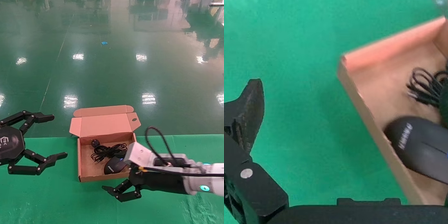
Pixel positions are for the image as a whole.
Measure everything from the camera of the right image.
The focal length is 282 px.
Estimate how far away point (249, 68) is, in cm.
36.8
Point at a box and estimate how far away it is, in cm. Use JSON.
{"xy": [383, 48], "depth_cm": 36.1}
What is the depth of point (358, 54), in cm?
34.6
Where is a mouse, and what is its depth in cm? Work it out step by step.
Position in the image: (422, 148)
Edges: (413, 171), (437, 124)
Span in the image = √((437 − 413)² + (171 − 124)²) = 53 px
Actual span ≈ 6.1 cm
Distance = focal length × actual span ÷ span in the image = 282 × 6.1 ÷ 53 = 32.5 cm
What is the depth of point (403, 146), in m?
0.317
